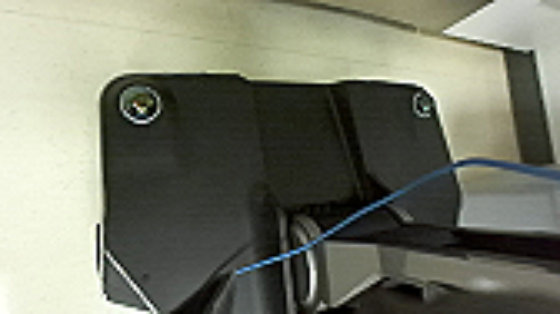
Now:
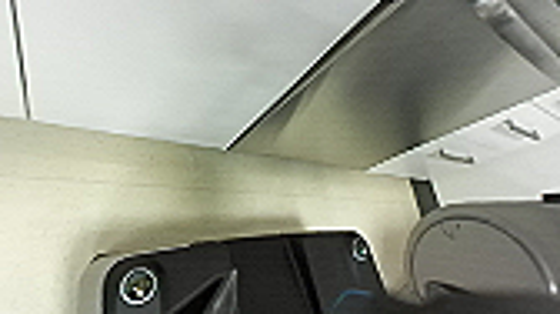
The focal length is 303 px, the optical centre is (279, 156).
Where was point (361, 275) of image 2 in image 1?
[421, 135]
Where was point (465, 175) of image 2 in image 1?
out of view
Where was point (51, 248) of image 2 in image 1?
[82, 93]
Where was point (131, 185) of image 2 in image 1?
[157, 33]
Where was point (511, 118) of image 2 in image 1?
out of view
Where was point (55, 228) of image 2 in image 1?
[82, 73]
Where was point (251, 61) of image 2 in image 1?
out of view
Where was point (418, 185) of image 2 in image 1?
[515, 59]
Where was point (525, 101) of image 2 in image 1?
out of view
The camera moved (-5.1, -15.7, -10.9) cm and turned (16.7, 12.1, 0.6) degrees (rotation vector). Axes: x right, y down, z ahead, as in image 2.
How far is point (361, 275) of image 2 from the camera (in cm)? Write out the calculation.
Match in image 1: (421, 135)
Lens distortion: small
With the camera's turn undone = (421, 135) rotated by (-16.7, -12.1, -0.6) degrees = (351, 222)
Disparity in y = 222 - 275 = -53 px
Pixels from centre = 222 - 156 = 66 px
Depth = (focal length * move down - pixels from centre * move ahead) / disparity = (303 * (-15.7) - 66 * (-10.9)) / (-53) = (-4757.1 - (-719.4)) / (-53) = -4037.7 / (-53) = 76.2 cm
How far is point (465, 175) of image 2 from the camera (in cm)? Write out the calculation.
Match in image 1: out of view, so can't triangulate
Depth by eye: about 131.8 cm
